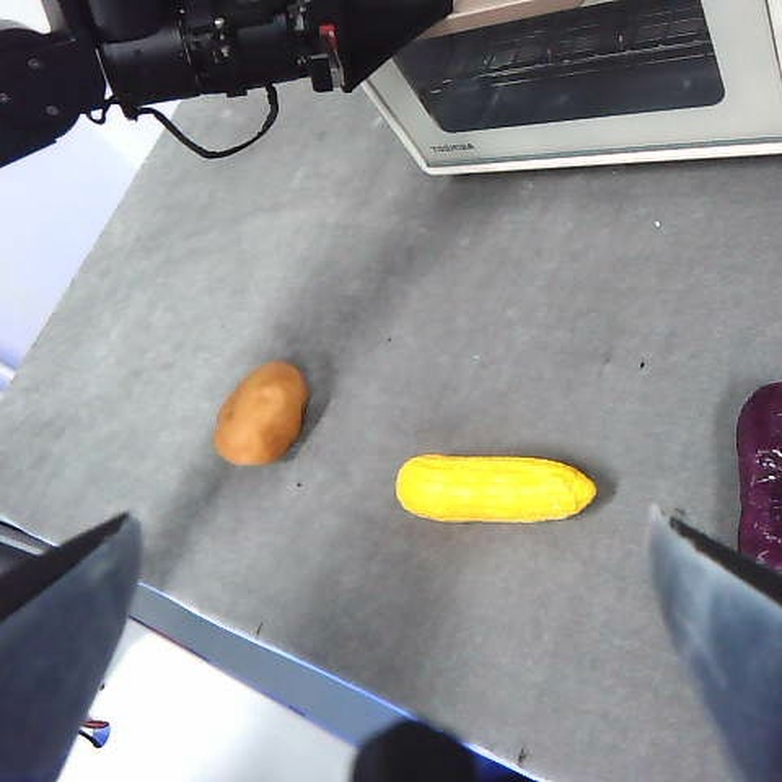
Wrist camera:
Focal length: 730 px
For the eggplant located at (779,432) to end up at the corn located at (435,487), does it shift right or left?
left
fingertips past the eggplant located at (779,432) after moving the gripper 40 cm forward? (Y/N)
Y
